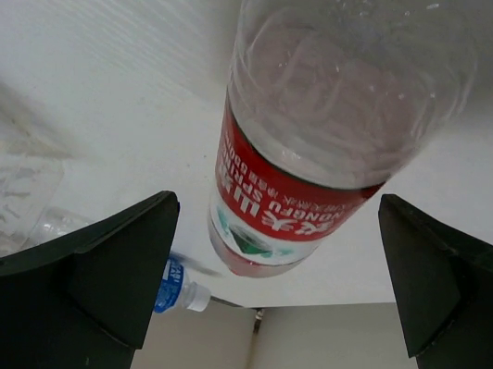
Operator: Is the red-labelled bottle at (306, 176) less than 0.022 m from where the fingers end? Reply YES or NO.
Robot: NO.
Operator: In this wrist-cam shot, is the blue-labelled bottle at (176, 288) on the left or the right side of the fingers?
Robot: Left.
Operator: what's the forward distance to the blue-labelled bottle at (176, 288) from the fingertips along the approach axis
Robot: 2.7 in.
